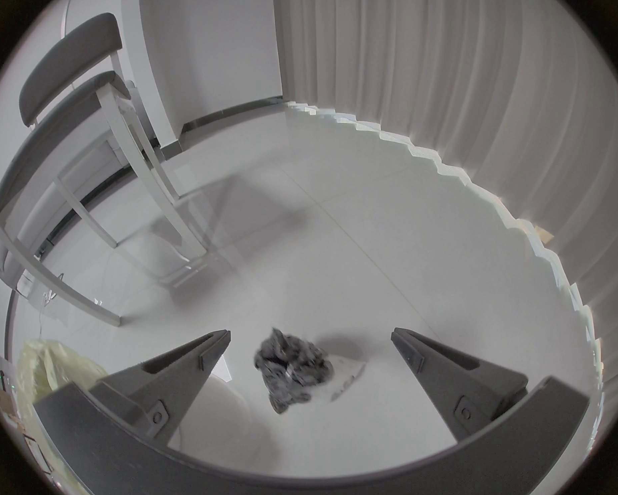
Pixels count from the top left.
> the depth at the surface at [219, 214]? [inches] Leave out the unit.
20.2
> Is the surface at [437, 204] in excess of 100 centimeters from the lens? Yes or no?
no
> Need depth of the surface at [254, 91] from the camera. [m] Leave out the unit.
1.393
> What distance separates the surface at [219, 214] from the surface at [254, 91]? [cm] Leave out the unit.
178.1
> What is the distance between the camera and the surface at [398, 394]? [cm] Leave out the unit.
22.4
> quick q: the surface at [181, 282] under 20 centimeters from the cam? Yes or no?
no
